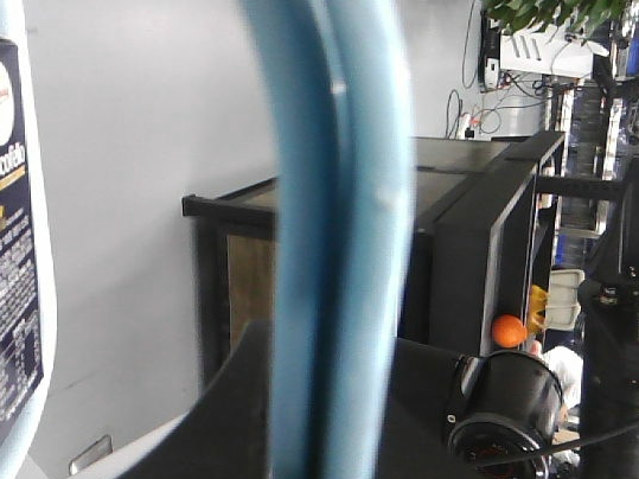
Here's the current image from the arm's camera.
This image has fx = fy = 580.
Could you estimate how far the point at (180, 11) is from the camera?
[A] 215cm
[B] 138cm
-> [B]
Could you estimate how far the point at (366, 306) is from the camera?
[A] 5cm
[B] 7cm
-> [B]
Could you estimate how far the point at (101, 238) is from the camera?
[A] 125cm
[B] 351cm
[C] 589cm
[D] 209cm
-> [A]
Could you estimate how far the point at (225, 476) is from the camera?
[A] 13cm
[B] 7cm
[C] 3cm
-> [B]
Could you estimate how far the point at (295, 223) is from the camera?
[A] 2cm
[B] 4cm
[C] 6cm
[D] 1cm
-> [C]
